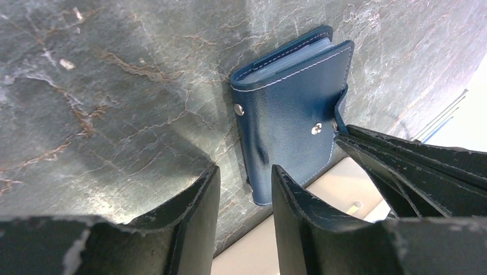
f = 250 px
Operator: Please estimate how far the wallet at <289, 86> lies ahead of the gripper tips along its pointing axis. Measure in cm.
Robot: Around 2.0 centimeters.
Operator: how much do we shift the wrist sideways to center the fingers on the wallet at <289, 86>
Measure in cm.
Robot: 2.3 centimeters right.
